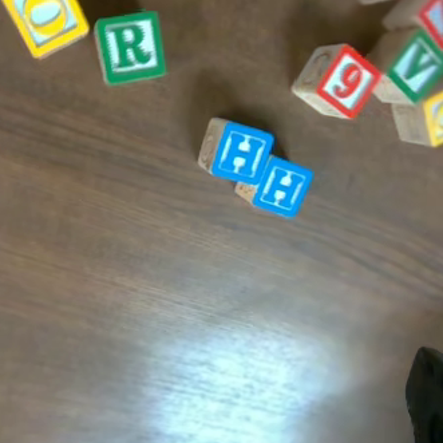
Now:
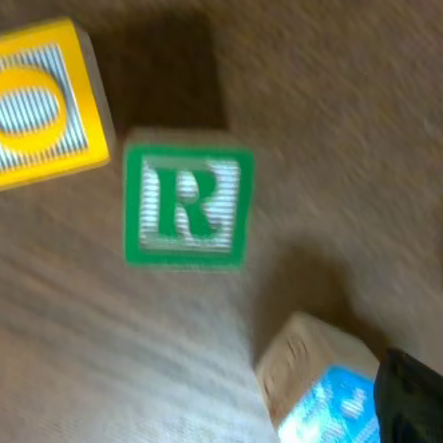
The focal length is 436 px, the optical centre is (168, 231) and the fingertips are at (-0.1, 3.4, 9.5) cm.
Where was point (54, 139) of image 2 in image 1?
[61, 25]
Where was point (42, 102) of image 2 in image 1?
[52, 7]
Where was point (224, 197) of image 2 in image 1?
[148, 39]
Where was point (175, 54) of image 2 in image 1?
out of view
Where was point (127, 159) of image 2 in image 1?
[97, 29]
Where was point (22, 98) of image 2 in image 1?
[43, 7]
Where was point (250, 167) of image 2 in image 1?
[157, 20]
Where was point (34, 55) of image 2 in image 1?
out of view
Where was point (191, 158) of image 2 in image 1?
[127, 22]
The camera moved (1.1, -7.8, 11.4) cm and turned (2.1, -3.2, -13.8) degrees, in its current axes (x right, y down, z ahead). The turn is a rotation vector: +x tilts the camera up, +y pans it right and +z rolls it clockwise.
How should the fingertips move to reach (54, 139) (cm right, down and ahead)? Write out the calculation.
Match in image 1: (61, 25)
Lens distortion: small
Without the rotation = (61, 25) rotated by (-2.1, 3.2, 13.8) degrees = (137, 30)
Disparity in y = 30 - 139 = -109 px
Pixels from centre = 30 - 231 = -201 px
Depth = (focal length * move down - pixels from centre * move ahead) / disparity = (436 * (-7.8) - (-201) * 11.4) / (-109) = (-3400.8 - (-2291.4)) / (-109) = -1109.4 / (-109) = 10.2 cm
Right of the camera = (x - centre x) * depth / focal length = (54 - 168) * 10.2 / 436 = -2.7 cm
Down from the camera = (y - centre y) * depth / focal length = (139 - 231) * 10.2 / 436 = -2.2 cm
From the fingertips = (right, down, depth) - fingertips = (-2.7, -2.2, 10.2) - (-0.1, 3.4, 9.5) = (-2.6, -5.6, 0.7) cm
Between the fingers? no
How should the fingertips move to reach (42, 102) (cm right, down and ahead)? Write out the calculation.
Match in image 1: (52, 7)
Lens distortion: small
Without the rotation = (52, 7) rotated by (-2.1, 3.2, 13.8) degrees = (132, 11)
Disparity in y = 11 - 102 = -91 px
Pixels from centre = 11 - 231 = -220 px
Depth = (focal length * move down - pixels from centre * move ahead) / disparity = (436 * (-7.8) - (-220) * 11.4) / (-91) = (-3400.8 - (-2508)) / (-91) = -892.8 / (-91) = 9.8 cm
Right of the camera = (x - centre x) * depth / focal length = (42 - 168) * 9.8 / 436 = -2.8 cm
Down from the camera = (y - centre y) * depth / focal length = (102 - 231) * 9.8 / 436 = -2.9 cm
From the fingertips = (right, down, depth) - fingertips = (-2.8, -2.9, 9.8) - (-0.1, 3.4, 9.5) = (-2.7, -6.3, 0.3) cm
Between the fingers? no
